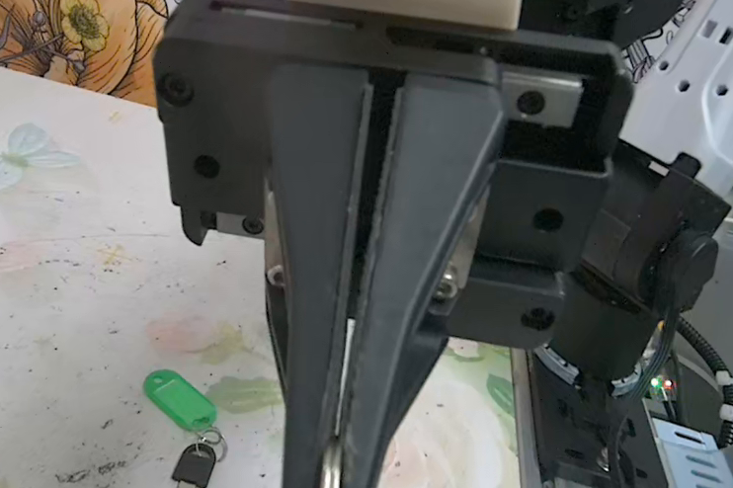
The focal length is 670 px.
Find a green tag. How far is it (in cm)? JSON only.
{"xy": [178, 398], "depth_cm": 37.0}
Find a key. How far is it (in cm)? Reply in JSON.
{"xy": [198, 460], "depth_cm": 33.6}
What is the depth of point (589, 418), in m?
0.398
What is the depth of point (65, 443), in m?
0.334
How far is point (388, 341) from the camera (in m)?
0.105
